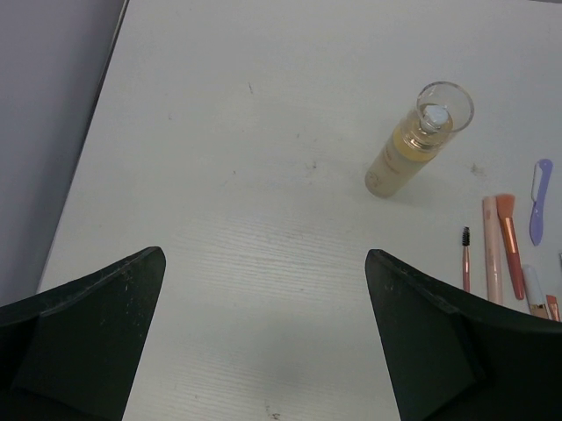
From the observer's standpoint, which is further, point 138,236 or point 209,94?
point 209,94

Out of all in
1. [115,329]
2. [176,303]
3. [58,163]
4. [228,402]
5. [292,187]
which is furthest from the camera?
[58,163]

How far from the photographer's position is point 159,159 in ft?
1.368

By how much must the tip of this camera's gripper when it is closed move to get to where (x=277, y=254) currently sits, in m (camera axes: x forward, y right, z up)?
(0.236, 0.006, -0.026)

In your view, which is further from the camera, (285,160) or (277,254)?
(285,160)

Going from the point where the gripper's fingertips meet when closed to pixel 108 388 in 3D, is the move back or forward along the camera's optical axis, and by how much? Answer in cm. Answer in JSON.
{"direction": "back", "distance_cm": 4.7}

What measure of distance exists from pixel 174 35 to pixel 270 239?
310mm

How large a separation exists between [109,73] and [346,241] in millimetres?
375

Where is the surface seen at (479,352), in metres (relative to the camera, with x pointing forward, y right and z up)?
(0.067, 0.040, -0.027)

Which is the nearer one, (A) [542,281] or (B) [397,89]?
(A) [542,281]

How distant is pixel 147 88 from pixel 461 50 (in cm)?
41.0

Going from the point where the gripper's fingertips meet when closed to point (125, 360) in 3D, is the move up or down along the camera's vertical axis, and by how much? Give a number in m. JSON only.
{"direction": "down", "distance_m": 0.031}

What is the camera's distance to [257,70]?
0.443m

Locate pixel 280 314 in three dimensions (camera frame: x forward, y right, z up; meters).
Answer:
(0.370, 0.003, -0.106)

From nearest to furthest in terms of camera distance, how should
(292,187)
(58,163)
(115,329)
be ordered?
(115,329) → (292,187) → (58,163)

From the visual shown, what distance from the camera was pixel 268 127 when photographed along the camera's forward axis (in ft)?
1.387

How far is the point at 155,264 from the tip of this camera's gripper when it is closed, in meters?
0.046

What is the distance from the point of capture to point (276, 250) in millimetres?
386

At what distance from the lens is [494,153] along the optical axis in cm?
40.6

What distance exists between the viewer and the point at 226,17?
46.4 centimetres

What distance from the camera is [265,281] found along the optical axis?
378 millimetres

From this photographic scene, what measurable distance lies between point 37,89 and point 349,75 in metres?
0.378

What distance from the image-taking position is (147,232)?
15.56 inches

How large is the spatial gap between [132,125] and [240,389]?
33.6cm

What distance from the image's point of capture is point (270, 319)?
36.9 cm

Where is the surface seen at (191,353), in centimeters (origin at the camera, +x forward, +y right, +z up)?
(36.2, -9.1, -14.6)

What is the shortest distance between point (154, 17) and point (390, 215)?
0.413 metres
